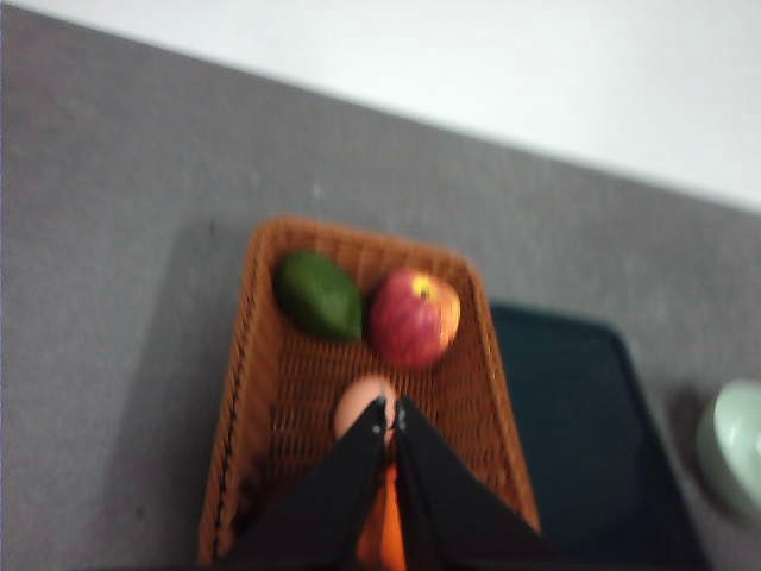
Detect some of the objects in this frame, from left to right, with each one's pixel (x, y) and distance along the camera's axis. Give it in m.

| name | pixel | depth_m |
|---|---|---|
| brown basket | [283, 387] | 0.401 |
| green avocado | [321, 299] | 0.403 |
| red apple | [414, 315] | 0.398 |
| dark green tray | [605, 490] | 0.448 |
| light green bowl | [728, 445] | 0.530 |

